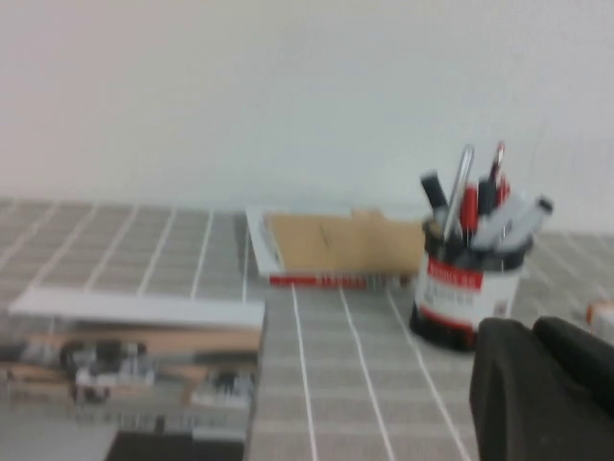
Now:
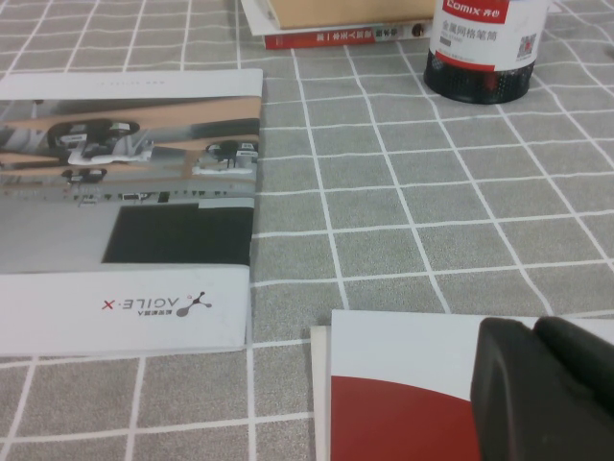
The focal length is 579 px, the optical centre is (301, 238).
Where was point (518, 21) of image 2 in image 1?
[491, 290]
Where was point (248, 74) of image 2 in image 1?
[252, 306]
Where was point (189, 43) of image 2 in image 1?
[202, 273]
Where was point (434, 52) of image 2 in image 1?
[418, 305]
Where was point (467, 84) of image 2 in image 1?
[448, 336]
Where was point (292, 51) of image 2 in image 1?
[292, 289]
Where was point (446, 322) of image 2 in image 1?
out of view
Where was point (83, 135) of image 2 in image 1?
[93, 355]
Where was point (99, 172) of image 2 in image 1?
[102, 394]
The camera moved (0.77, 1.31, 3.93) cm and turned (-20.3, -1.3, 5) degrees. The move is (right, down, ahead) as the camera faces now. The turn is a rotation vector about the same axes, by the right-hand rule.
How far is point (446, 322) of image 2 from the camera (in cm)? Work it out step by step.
In image 1: out of view, so can't triangulate
Depth by eye ≈ 27.6 cm
